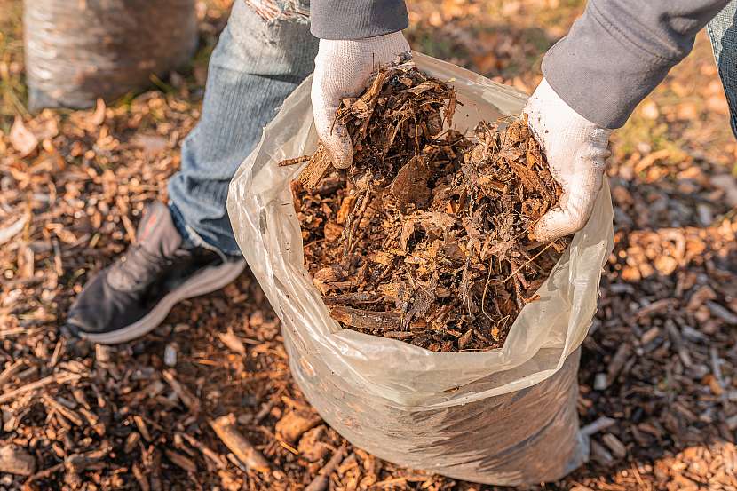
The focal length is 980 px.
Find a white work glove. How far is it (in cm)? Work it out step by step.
Position in the image: (567, 160)
Edges: (544, 80), (574, 231)
Size in pixels = sqrt((574 - 544)^2 + (231 - 80)^2) = 154 px
Actual size ≈ 16.8 cm
Depth = focal length * actual size / size in pixels = 980 * 16.8 / 154 = 106.9 cm
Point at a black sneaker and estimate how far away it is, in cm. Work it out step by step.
Position in the image: (148, 281)
Edges: (70, 329), (203, 248)
Size in pixels = sqrt((203 - 70)^2 + (329 - 248)^2) = 156 px
Actual size ≈ 22.8 cm
Depth = focal length * actual size / size in pixels = 980 * 22.8 / 156 = 143.2 cm
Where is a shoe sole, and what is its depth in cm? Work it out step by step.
Position in the image: (170, 300)
Edges: (91, 341), (244, 261)
Size in pixels = sqrt((244 - 91)^2 + (341 - 261)^2) = 173 px
Actual size ≈ 25.8 cm
Depth = focal length * actual size / size in pixels = 980 * 25.8 / 173 = 146.2 cm
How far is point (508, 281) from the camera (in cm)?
113.8
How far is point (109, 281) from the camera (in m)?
1.43
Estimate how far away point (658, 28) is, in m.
0.94
